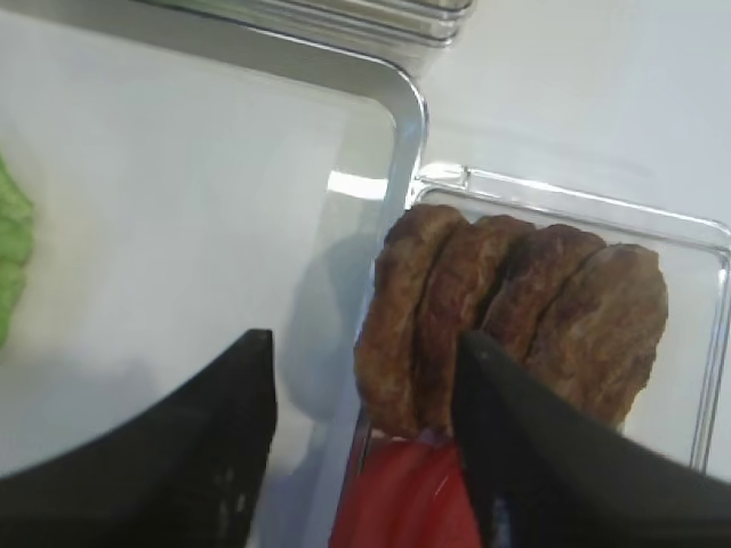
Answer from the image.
the brown patties horizontal side vs hand = right
TCP advance needed to reach the brown patties (cm) = 7.1
